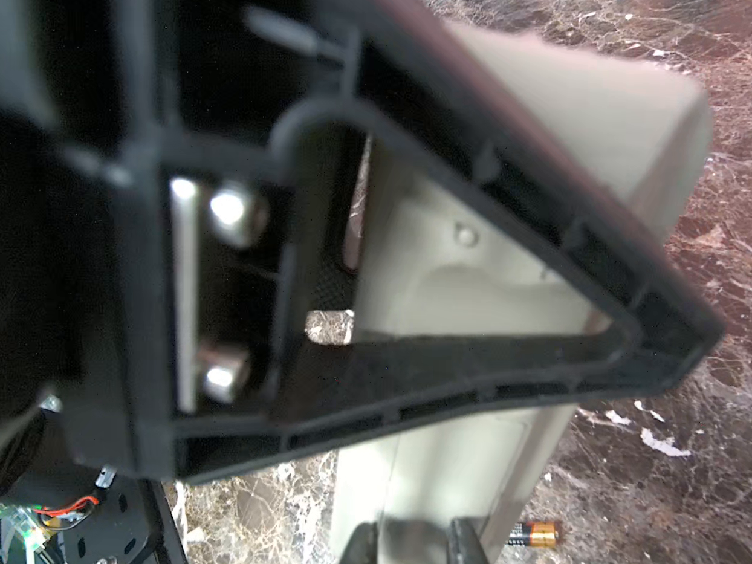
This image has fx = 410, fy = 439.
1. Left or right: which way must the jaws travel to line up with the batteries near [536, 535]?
right
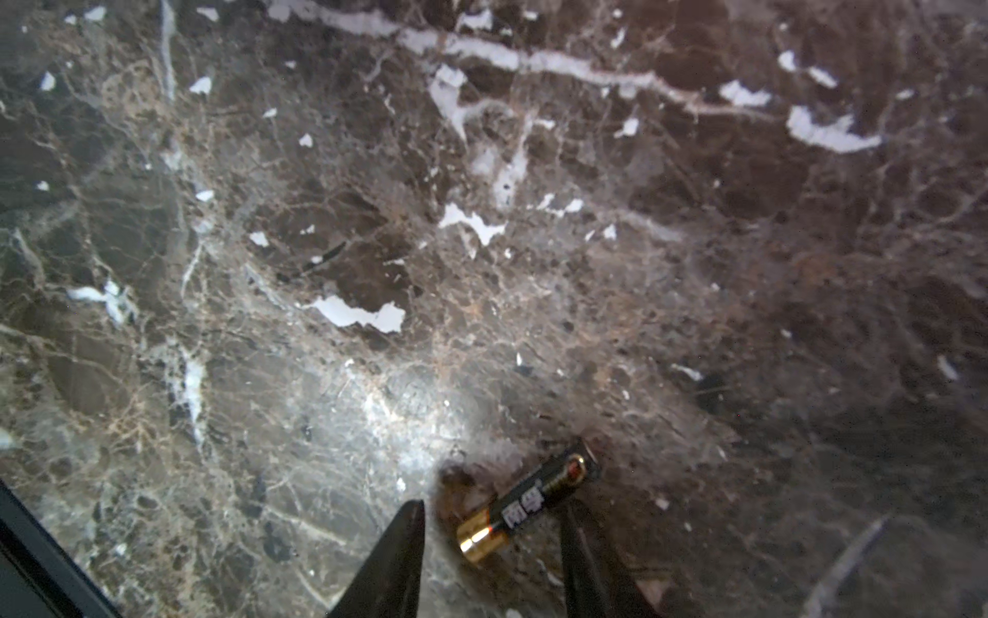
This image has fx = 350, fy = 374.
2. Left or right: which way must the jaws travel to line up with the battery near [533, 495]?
right
